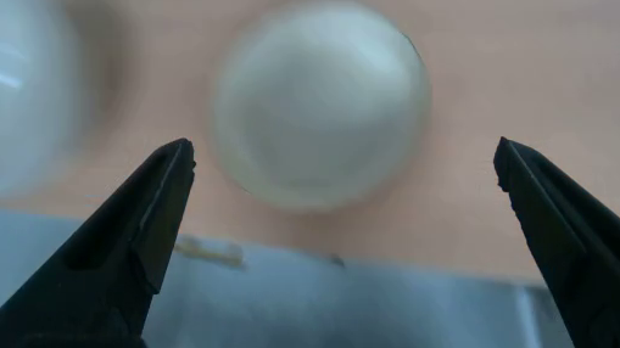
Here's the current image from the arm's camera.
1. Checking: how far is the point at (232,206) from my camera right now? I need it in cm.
Around 28.0 cm.
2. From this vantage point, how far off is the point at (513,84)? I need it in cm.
Around 24.8 cm.
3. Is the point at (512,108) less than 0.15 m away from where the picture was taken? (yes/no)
No.
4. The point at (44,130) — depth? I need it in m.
Around 0.346 m.
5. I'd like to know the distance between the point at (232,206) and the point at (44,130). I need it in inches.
Around 7.8 in.
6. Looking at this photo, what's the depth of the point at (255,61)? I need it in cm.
Around 30.0 cm.
